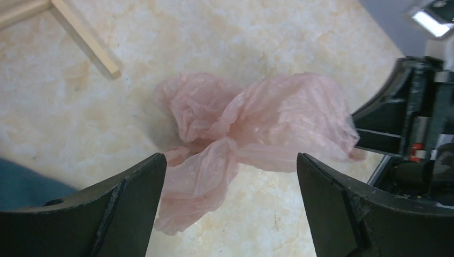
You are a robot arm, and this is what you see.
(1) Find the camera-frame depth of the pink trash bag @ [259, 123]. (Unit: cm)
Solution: 22.8
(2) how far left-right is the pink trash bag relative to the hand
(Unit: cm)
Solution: 2.8 right
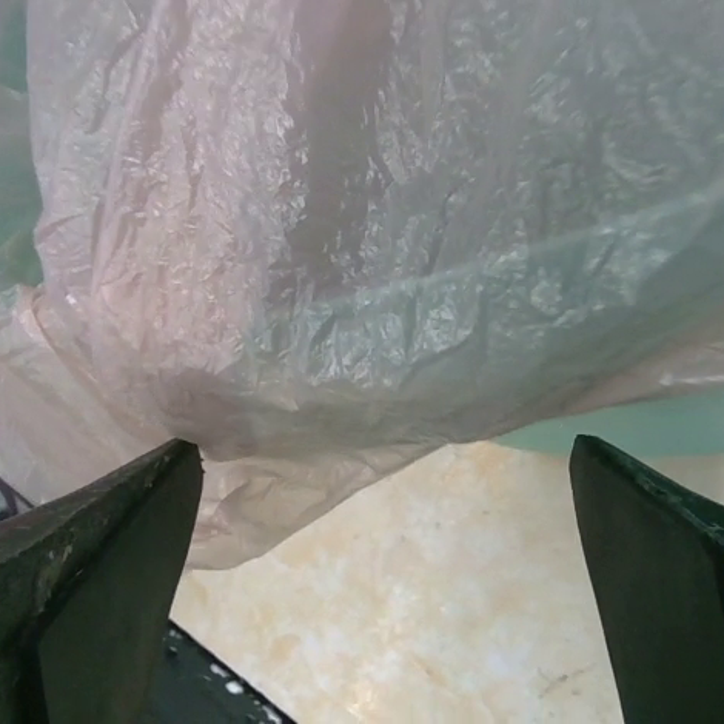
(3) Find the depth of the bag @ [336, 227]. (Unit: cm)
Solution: 9.8
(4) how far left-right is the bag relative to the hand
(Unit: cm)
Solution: 0.6 left
